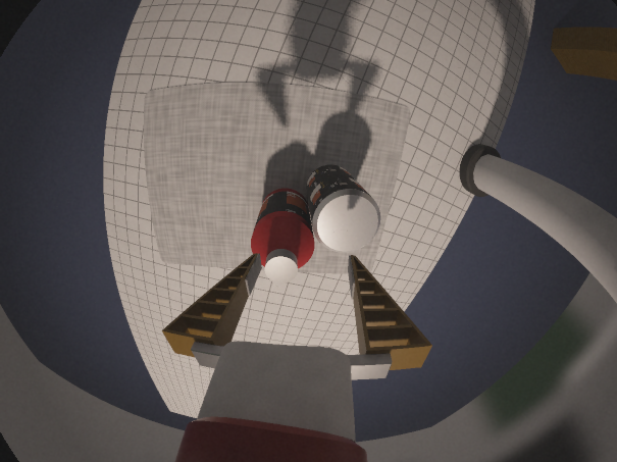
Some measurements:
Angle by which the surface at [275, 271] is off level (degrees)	0
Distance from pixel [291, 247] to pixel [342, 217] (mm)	55
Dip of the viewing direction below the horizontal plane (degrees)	63
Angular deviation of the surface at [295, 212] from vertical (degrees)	0
